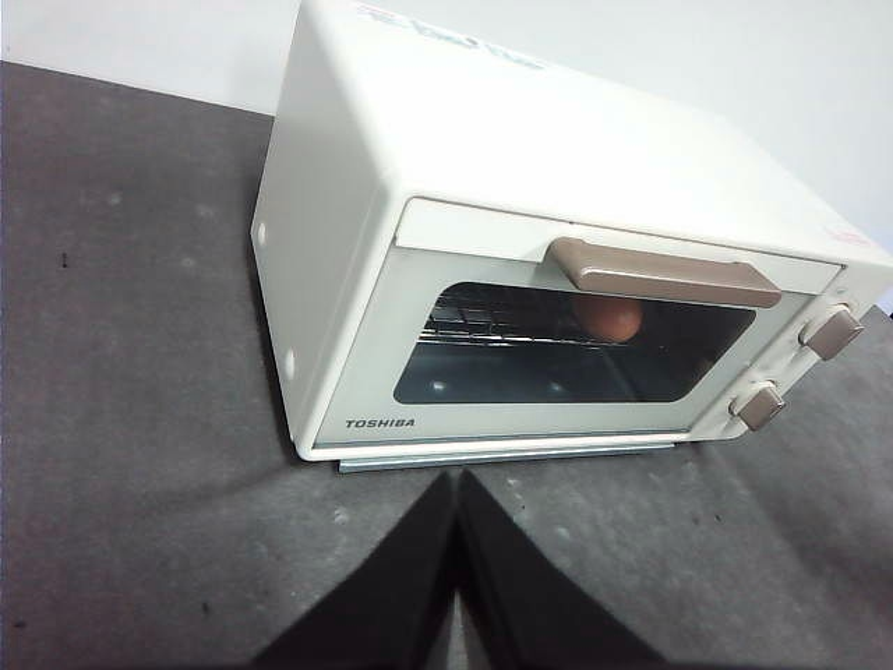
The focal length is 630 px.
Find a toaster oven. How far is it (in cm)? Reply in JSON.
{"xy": [525, 257], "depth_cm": 28.7}
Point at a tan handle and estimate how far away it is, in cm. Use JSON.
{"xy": [596, 268], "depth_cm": 27.4}
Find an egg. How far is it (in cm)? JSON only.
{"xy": [611, 320], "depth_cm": 41.3}
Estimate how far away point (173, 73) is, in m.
0.638
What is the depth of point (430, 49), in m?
0.371
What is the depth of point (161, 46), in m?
0.616
